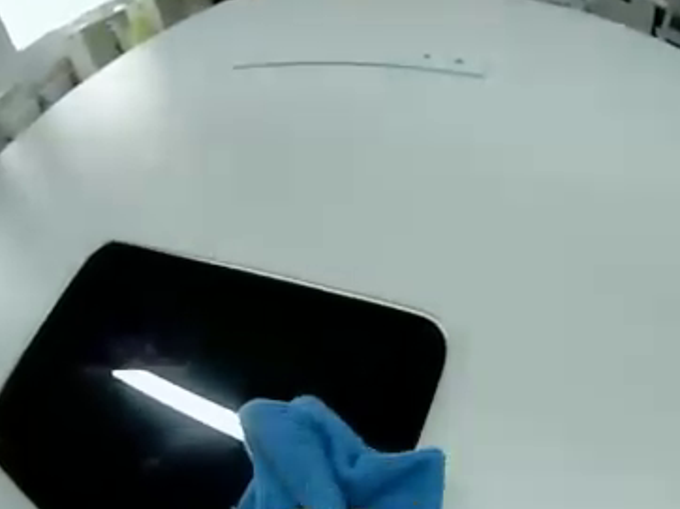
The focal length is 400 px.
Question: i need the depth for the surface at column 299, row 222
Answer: It's roughly 8.8 inches from the lens.

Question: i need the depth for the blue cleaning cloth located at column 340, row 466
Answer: It's roughly 4.1 inches from the lens.

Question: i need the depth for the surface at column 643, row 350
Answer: It's roughly 5.7 inches from the lens.

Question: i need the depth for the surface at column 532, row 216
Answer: It's roughly 8.2 inches from the lens.

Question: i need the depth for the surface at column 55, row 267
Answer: It's roughly 9.4 inches from the lens.

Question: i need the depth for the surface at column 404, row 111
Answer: It's roughly 11.9 inches from the lens.

